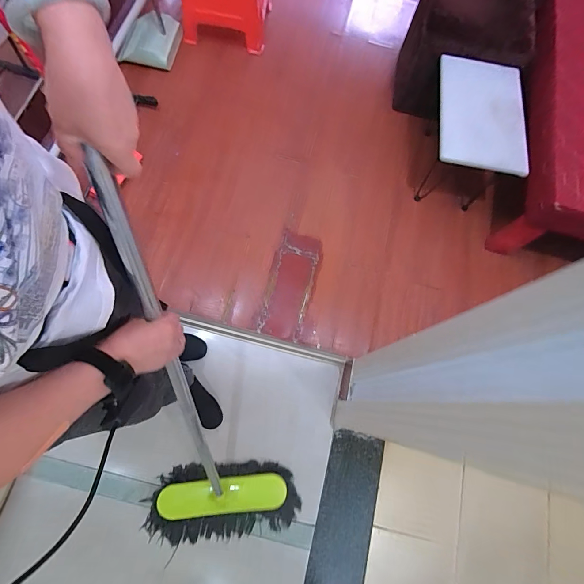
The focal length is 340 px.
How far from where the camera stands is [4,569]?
0.995 metres

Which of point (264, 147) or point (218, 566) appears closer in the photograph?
point (218, 566)

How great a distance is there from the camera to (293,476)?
1073 mm

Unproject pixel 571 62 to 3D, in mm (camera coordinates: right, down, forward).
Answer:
(1069, -878, 1289)

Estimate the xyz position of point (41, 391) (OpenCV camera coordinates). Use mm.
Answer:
(-249, 99, 335)

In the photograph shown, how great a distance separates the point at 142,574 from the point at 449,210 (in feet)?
5.573

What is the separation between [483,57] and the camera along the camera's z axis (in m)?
1.382

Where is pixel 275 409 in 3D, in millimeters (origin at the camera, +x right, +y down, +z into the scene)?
(-56, 401, 1148)

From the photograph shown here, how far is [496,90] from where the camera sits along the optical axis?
4.257 feet

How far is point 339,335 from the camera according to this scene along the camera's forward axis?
49.10 inches

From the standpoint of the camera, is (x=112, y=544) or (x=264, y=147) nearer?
(x=112, y=544)

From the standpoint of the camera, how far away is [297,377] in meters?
1.185

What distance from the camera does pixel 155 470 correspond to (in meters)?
1.048

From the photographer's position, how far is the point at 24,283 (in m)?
0.254

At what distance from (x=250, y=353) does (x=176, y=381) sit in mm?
620

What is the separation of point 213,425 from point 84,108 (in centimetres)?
100.4

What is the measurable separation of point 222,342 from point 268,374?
7.96 inches

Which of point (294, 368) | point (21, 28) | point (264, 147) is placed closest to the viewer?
point (21, 28)

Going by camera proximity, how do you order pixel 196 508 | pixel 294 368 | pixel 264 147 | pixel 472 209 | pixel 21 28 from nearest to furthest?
pixel 21 28 → pixel 196 508 → pixel 294 368 → pixel 472 209 → pixel 264 147

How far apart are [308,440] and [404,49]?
5.756ft

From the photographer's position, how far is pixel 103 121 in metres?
0.281

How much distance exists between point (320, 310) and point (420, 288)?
0.408 metres

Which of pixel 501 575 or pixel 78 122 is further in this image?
pixel 501 575
